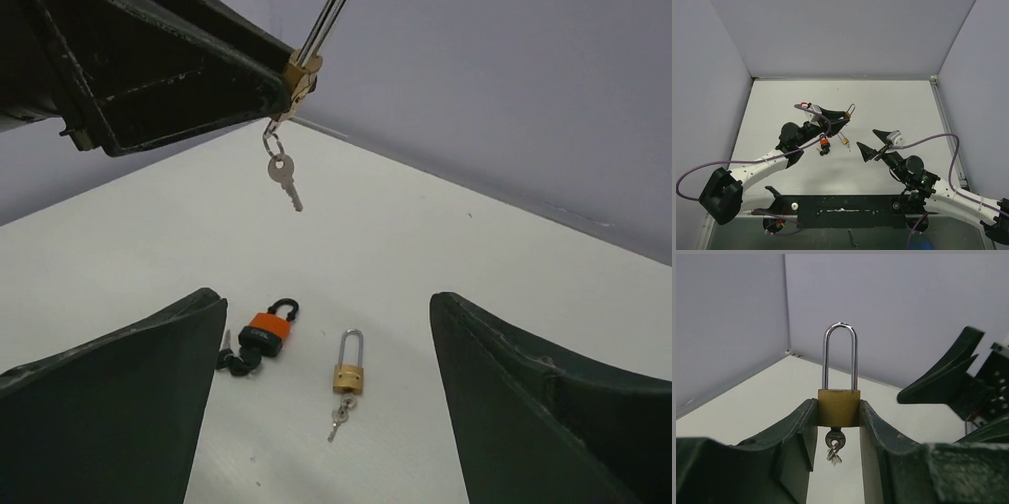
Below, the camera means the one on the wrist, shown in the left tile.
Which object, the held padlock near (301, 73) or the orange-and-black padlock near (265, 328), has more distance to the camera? The orange-and-black padlock.
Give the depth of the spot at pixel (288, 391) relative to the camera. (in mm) 408 mm.
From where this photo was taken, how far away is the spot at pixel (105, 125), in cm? 17.5 cm.
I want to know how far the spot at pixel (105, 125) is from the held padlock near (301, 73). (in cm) 8.7 cm.
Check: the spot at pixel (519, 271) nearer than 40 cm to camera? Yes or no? No.
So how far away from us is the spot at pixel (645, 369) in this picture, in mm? 428 mm.
